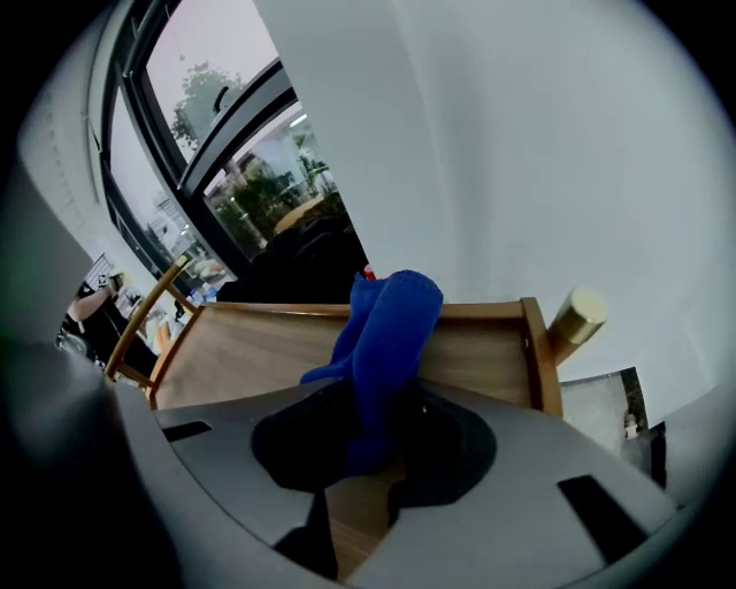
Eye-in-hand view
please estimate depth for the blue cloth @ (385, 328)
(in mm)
Roughly 89 millimetres.
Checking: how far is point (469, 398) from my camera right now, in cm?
Depth: 6.7 centimetres.
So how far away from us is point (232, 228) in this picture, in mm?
Looks like 740 millimetres.
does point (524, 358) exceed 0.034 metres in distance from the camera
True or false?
True.
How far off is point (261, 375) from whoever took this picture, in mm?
Point (261, 375) sits about 147 millimetres away.
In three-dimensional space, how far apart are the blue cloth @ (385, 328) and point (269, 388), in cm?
Roughly 13.3 centimetres in a straight line.
